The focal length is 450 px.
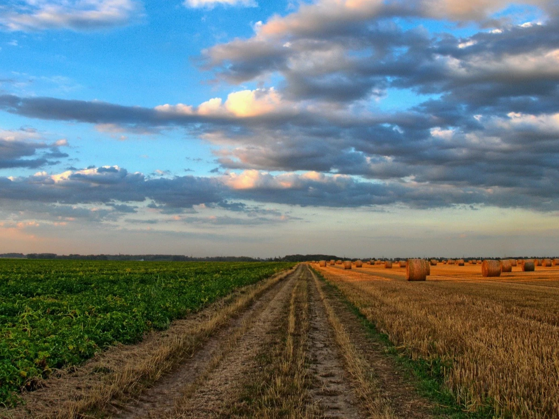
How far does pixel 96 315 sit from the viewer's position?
1443 centimetres

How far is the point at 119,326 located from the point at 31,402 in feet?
17.3

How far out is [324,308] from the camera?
18977mm

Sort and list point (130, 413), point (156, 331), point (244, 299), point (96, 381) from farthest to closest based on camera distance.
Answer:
point (244, 299)
point (156, 331)
point (96, 381)
point (130, 413)

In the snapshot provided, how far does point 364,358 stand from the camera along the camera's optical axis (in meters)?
9.87

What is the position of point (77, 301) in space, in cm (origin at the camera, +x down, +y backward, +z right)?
(360, -1778, -790)

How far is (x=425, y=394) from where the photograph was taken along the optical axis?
740 centimetres

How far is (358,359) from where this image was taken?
968cm

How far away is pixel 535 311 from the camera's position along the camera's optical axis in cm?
1537

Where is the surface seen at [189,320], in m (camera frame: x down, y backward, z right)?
(3.88, -15.77, -3.13)

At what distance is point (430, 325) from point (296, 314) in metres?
5.74

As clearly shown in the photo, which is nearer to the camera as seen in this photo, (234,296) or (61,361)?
(61,361)

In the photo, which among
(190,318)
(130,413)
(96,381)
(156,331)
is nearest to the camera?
(130,413)

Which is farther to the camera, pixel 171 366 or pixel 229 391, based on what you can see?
pixel 171 366

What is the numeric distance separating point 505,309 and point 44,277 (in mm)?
32984

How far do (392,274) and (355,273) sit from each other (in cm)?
497

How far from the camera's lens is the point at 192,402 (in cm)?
713

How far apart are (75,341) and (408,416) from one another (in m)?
7.31

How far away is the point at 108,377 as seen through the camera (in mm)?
8237

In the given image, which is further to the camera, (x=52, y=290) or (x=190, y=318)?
(x=52, y=290)

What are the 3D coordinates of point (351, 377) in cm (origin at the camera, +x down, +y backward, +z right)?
(315, -839, 136)

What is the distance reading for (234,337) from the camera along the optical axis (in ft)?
41.1

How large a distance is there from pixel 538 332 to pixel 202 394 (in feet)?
28.3
